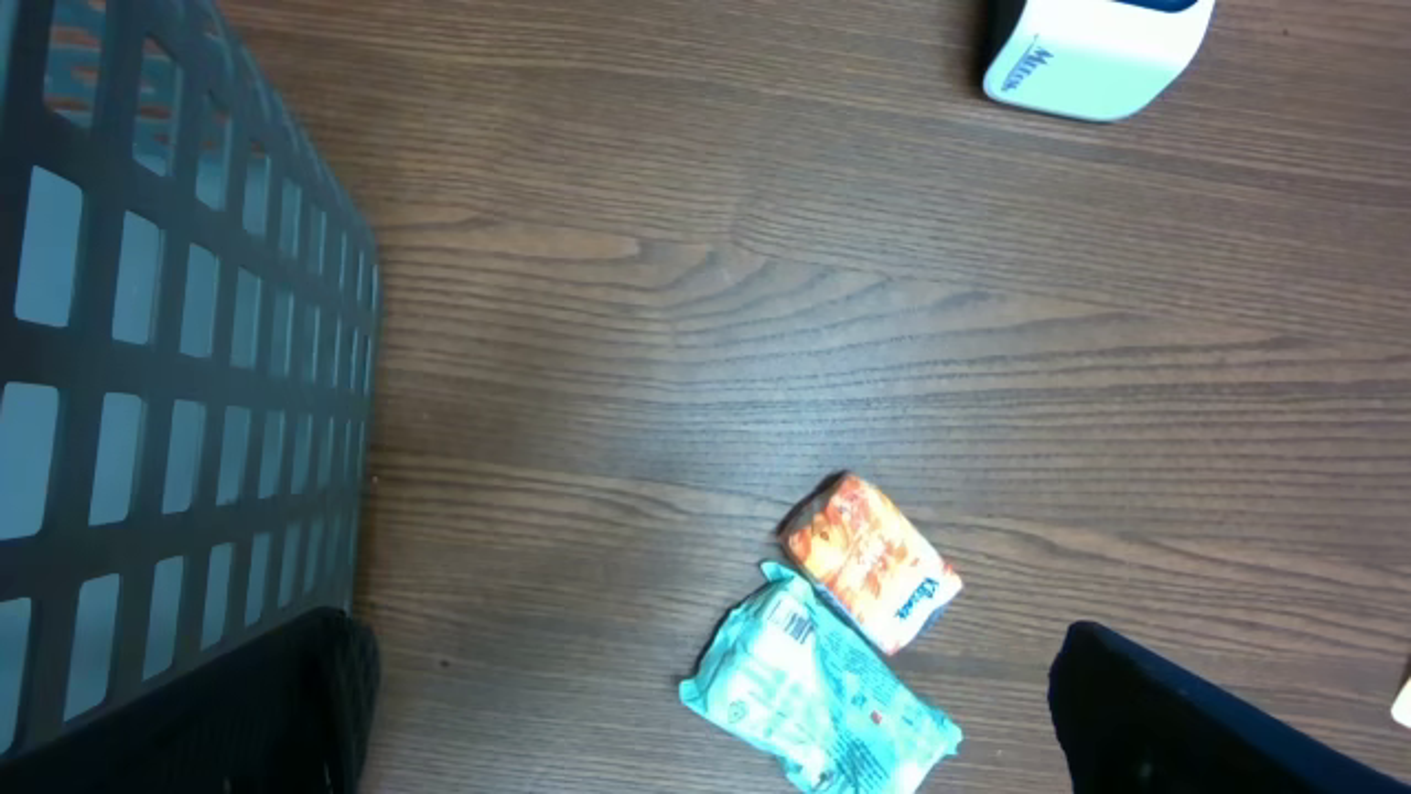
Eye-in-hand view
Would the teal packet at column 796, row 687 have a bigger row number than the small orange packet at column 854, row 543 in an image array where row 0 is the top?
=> yes
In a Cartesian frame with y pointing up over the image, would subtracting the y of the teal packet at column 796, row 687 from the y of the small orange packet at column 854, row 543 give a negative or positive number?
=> positive
